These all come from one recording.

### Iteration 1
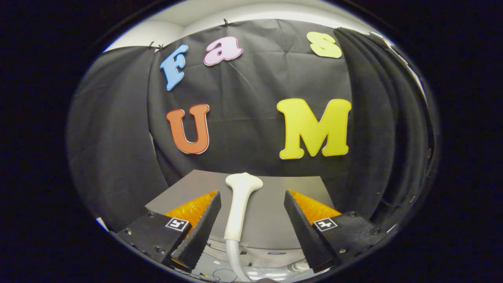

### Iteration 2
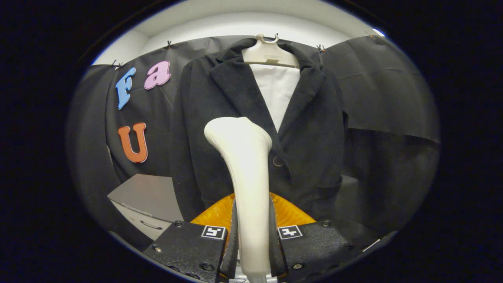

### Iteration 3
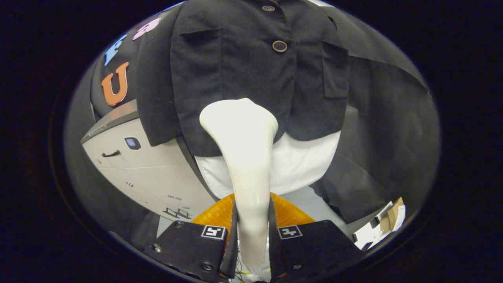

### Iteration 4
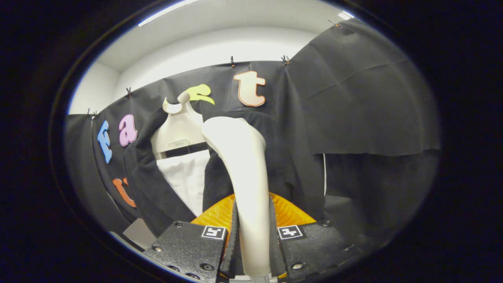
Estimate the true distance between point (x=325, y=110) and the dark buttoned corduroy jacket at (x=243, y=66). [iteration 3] 7.2 inches
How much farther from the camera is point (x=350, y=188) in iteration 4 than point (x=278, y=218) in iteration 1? 12.3 inches
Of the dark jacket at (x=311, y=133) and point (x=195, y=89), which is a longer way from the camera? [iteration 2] The dark jacket at (x=311, y=133)
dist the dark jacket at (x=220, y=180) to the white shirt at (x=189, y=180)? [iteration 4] 2.7 inches
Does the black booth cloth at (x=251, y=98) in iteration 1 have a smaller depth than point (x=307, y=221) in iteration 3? No
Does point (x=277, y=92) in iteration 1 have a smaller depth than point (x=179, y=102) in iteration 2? No
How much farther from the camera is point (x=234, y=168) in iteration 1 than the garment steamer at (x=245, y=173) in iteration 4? 20.8 inches
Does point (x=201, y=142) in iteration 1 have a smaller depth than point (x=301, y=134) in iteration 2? No
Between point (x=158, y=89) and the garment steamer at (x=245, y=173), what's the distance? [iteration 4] 35.3 inches
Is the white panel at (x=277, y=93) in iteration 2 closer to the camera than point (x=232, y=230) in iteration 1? No
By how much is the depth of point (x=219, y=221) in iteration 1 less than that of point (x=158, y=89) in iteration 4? 13.9 inches
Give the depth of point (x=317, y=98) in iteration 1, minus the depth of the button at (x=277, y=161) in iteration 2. 10.7 inches
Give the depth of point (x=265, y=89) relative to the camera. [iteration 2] 8.9 inches
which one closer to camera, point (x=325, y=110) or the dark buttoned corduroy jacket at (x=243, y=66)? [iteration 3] The dark buttoned corduroy jacket at (x=243, y=66)
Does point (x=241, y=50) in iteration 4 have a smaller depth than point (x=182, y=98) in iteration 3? No
